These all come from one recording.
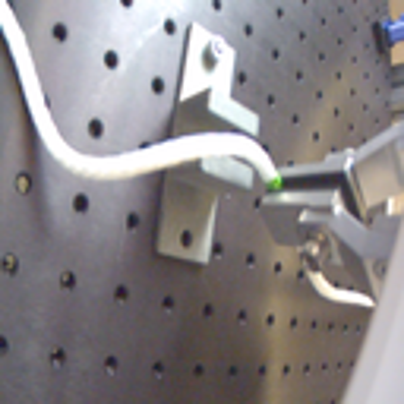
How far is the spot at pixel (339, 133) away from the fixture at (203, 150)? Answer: approx 17.9 centimeters
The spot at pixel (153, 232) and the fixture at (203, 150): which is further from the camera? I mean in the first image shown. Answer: I think the spot at pixel (153, 232).
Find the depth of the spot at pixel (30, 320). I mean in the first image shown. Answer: It's 11.7 centimeters away.
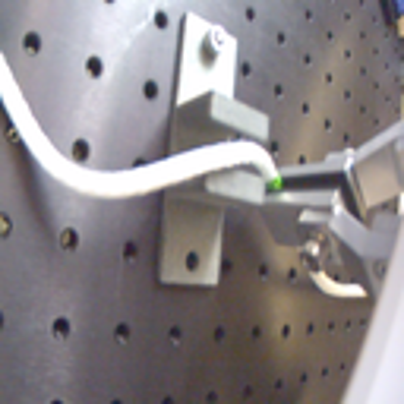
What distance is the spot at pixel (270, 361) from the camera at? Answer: Around 17.4 centimeters.
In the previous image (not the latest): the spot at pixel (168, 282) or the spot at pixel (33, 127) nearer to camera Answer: The spot at pixel (33, 127) is the nearer one.
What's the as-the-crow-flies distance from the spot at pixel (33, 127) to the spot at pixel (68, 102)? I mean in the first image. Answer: Approximately 1.7 centimeters.
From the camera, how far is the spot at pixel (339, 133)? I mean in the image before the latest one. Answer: Approximately 24.8 centimeters.
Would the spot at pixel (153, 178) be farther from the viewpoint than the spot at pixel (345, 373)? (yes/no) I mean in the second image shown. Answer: No
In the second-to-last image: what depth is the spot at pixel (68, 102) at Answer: About 12.6 centimeters from the camera.
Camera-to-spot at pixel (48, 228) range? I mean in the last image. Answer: Depth: 10.8 centimeters.
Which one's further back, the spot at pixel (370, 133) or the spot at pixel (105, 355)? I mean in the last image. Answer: Looks like the spot at pixel (370, 133).
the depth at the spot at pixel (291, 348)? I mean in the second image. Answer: 18.6 centimeters.
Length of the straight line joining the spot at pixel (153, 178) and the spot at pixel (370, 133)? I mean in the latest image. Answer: I get 21.2 centimeters.
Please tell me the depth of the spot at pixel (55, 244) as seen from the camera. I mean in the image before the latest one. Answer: It's roughly 12.4 centimeters from the lens.
